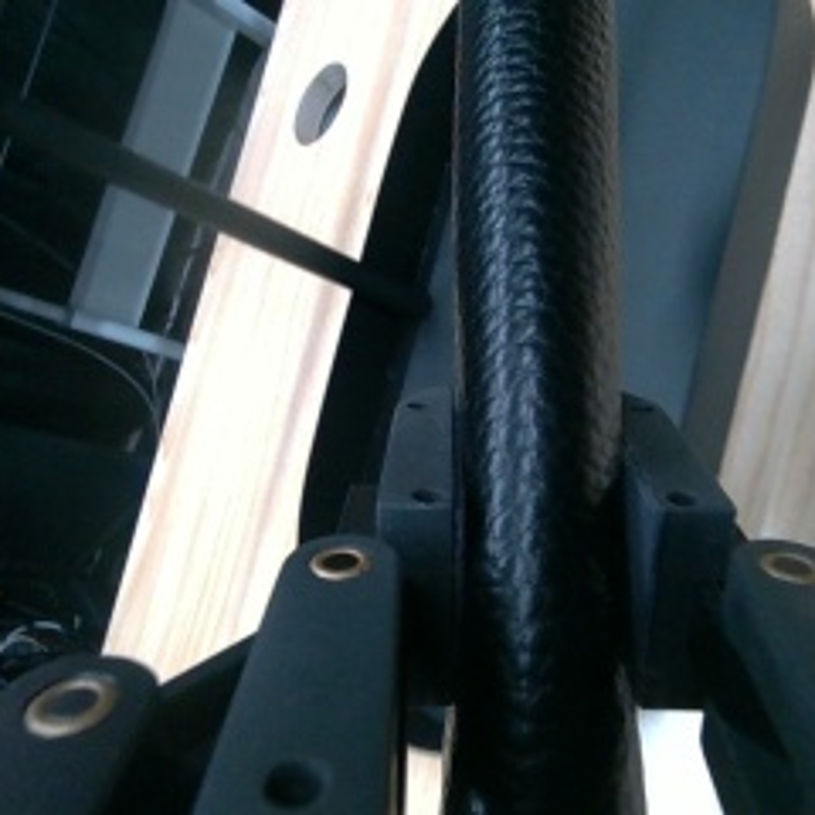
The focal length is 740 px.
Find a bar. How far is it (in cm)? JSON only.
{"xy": [541, 256], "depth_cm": 9.2}
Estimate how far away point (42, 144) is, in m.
0.21
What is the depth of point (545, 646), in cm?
8.0
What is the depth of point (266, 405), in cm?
38.7
